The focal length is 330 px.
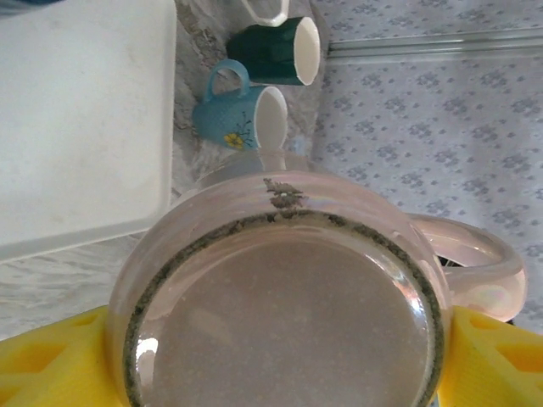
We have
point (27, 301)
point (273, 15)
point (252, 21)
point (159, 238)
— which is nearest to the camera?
point (159, 238)

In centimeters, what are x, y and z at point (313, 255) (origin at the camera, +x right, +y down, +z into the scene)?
(0.8, 1.1, 7.1)

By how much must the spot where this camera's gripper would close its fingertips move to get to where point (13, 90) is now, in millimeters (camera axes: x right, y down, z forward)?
(-202, -122, 160)

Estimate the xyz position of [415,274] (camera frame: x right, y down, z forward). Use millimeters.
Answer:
(30, 15, 70)

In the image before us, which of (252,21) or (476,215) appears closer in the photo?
(252,21)

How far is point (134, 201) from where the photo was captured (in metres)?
0.37

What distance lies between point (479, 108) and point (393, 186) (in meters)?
0.24

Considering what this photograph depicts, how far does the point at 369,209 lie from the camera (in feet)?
0.24

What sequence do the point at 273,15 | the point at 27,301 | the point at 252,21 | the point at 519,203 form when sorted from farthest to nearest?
the point at 519,203
the point at 252,21
the point at 273,15
the point at 27,301

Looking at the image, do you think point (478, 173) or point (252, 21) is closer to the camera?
point (252, 21)

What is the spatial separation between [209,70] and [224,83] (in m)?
0.04

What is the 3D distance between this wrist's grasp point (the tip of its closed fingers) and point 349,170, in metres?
0.78

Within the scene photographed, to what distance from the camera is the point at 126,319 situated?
6.8 cm

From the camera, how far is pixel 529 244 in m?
0.67

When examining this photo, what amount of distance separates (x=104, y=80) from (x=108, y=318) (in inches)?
12.06

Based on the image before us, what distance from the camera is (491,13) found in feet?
2.06

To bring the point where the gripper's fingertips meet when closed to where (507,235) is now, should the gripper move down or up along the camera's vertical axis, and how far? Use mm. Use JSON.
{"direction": "down", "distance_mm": 30}

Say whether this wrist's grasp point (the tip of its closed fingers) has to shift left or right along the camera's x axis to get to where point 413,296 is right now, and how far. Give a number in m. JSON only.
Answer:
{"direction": "right", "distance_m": 0.029}

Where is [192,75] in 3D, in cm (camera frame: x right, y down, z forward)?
(-10.5, -16.2, 41.7)

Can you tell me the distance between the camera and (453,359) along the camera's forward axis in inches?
3.22

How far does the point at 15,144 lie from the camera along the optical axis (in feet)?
0.85

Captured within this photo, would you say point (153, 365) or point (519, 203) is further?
point (519, 203)

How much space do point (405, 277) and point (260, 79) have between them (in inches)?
17.52

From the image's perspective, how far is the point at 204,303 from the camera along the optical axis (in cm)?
7.2

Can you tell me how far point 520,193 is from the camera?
2.218 ft

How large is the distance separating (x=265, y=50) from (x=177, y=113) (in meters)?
0.14
